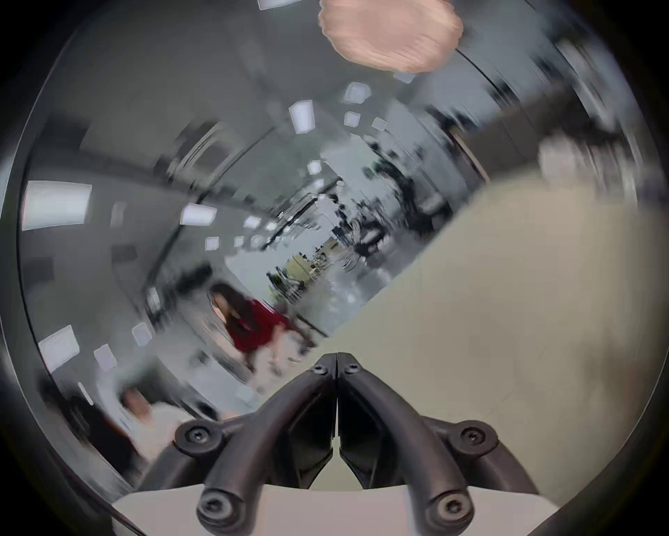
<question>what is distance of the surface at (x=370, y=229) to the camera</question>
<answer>421.3 cm</answer>
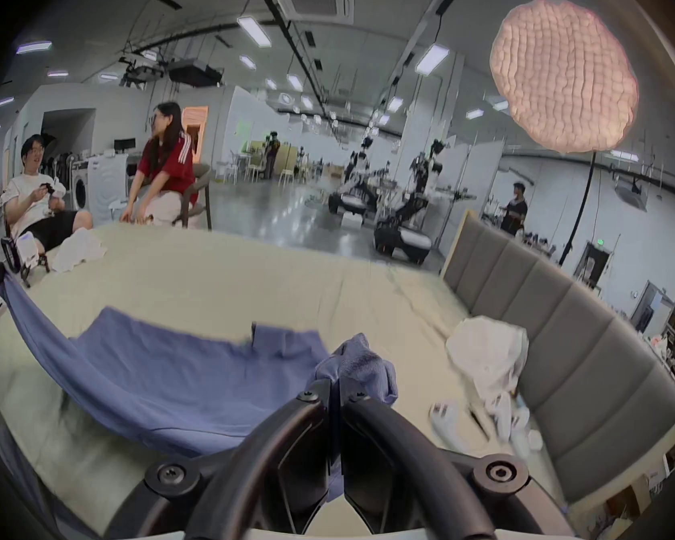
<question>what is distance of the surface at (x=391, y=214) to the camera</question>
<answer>266.4 cm</answer>
